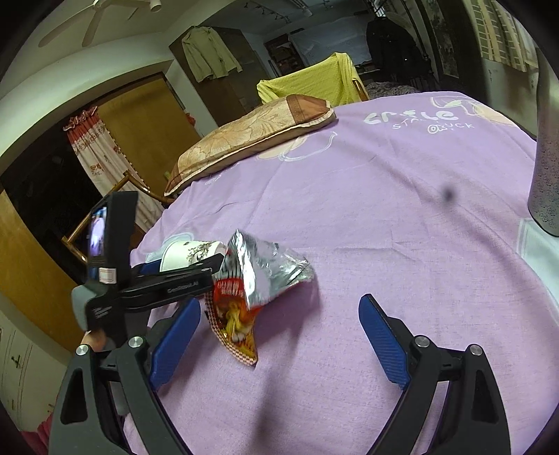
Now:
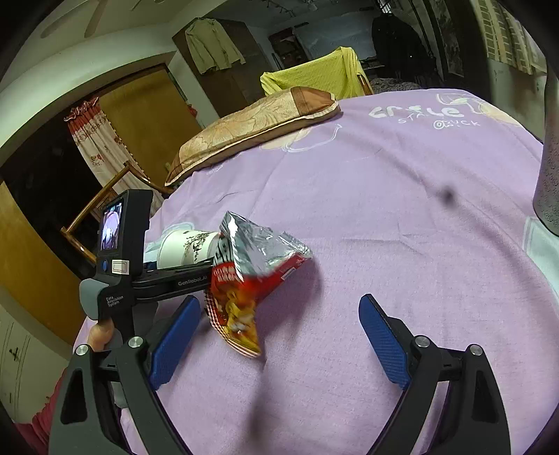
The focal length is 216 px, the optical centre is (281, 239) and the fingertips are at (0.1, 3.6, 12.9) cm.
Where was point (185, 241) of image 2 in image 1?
[188, 253]
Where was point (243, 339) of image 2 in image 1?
[242, 347]
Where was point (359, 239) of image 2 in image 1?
[353, 248]
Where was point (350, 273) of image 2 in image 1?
[344, 281]
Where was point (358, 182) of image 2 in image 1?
[352, 190]
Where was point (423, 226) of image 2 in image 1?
[416, 233]
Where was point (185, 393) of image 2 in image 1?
[187, 399]
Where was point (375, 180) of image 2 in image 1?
[369, 188]
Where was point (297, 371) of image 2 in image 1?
[293, 376]
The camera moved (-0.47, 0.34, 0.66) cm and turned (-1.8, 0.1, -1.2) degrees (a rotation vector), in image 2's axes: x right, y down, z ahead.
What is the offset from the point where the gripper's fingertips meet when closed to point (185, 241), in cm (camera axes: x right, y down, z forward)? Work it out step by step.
Same point in image 1: (188, 253)
Lens distortion: small
With the camera's turn undone = (188, 253) rotated by (1.8, -0.1, 1.2) degrees = (187, 244)
Shift in y = 244 - 241 = 3 px, too small to triangulate
Depth ~ 24.7 cm
Right of the camera ~ -11.7 cm
Down from the camera ~ 0.3 cm
From the fingertips = (right, down, depth) - fingertips = (-11.7, 0.3, 24.7) - (0.1, 3.6, 12.9) = (-11.8, -3.3, 11.8) cm
Would the fingertips close on that exact spot? no
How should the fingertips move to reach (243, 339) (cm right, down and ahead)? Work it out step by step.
Same point in image 1: (242, 347)
Lens distortion: too large to triangulate
Depth ~ 14.8 cm
Right of the camera ~ -2.8 cm
Down from the camera ~ 7.5 cm
From the fingertips = (right, down, depth) - fingertips = (-2.8, 7.5, 14.8) - (0.1, 3.6, 12.9) = (-2.9, 3.9, 1.9) cm
Would the fingertips close on that exact spot? no
